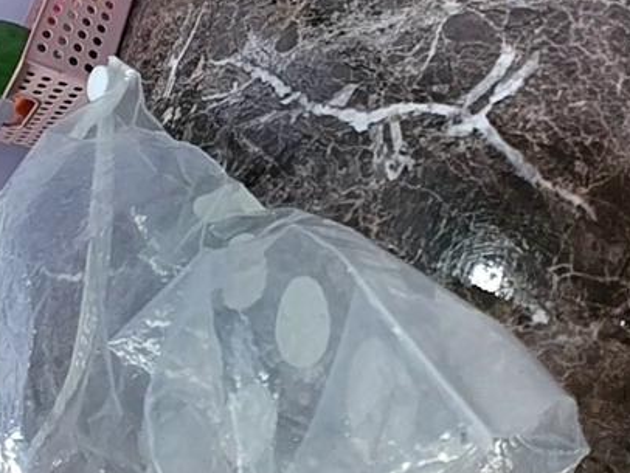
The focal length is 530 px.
Operator: So how far away from us is the point at (585, 135) in this picture?
Robot: 117 millimeters.
Operator: What's the camera's distance to the point at (379, 132)?
Robot: 171 millimeters.
Operator: the point at (422, 92) or the point at (168, 101) nearer to camera
Robot: The point at (422, 92).
Operator: Quick check: how far is the point at (168, 101) from the point at (585, 135)?
Robot: 259 millimeters.
Operator: the depth at the point at (522, 17)?
Robot: 139 millimeters.
Operator: What's the z-distance of the point at (629, 33) from the camera?
Robot: 113 millimeters.
Operator: Distance of the point at (607, 410) from the lens?
Robot: 96 millimeters.
